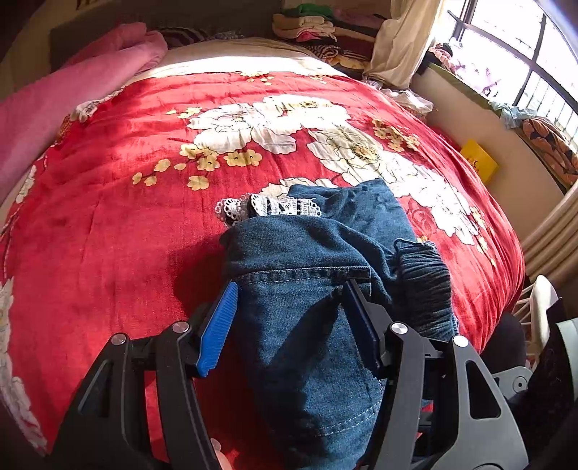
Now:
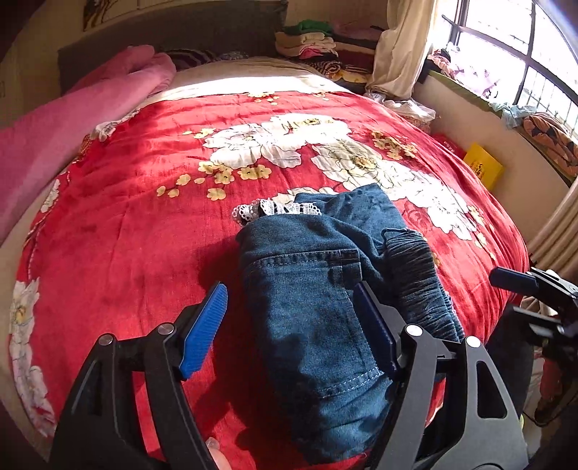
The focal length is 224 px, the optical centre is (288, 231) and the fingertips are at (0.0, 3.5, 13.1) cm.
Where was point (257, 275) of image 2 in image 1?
[246, 294]
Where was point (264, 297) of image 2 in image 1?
[255, 323]
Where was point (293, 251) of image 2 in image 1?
[292, 266]
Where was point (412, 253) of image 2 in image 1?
[431, 280]
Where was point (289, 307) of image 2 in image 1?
[286, 336]
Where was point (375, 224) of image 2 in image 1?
[380, 226]
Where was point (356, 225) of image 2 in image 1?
[361, 229]
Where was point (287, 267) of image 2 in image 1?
[283, 286]
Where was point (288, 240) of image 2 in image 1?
[286, 250]
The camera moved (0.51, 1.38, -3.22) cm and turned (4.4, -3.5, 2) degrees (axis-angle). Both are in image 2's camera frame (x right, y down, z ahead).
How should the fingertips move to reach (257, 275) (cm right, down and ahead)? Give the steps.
In image 1: (246, 294)
Lens distortion: small
With the camera's turn undone = (246, 294) rotated by (-4.4, 3.5, -2) degrees = (262, 314)
Parallax in y = 314 - 275 = 39 px
Pixels from centre = 314 - 231 = 83 px
Depth = (focal length * move down - pixels from centre * move ahead) / parallax = (224 * 1.38 - 83 * (-3.22)) / 39 = (309.12 - (-267.26)) / 39 = 576.38 / 39 = 14.8 cm
Right of the camera = (x - centre x) * depth / focal length = (257 - 288) * 14.8 / 224 = -2.0 cm
Down from the camera = (y - centre y) * depth / focal length = (275 - 231) * 14.8 / 224 = 2.9 cm
Offset = (right, down, depth) - fingertips = (-2.0, 2.9, 14.8) - (0.0, 3.5, 13.1) = (-2.0, -0.6, 1.7) cm
Would the fingertips close on that exact spot? no
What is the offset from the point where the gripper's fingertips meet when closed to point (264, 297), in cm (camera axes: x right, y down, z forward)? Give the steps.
In image 1: (255, 323)
Lens distortion: small
With the camera's turn undone = (255, 323) rotated by (-4.4, 3.5, -2) degrees = (272, 344)
Parallax in y = 344 - 297 = 47 px
Pixels from centre = 344 - 231 = 113 px
Depth = (focal length * move down - pixels from centre * move ahead) / parallax = (224 * 1.38 - 113 * (-3.22)) / 47 = (309.12 - (-363.86)) / 47 = 672.98 / 47 = 14.3 cm
Right of the camera ~ -1.6 cm
Down from the camera ~ 4.4 cm
Offset = (right, down, depth) - fingertips = (-1.6, 4.4, 14.3) - (0.0, 3.5, 13.1) = (-1.6, 0.9, 1.2) cm
Would the fingertips close on that exact spot? maybe
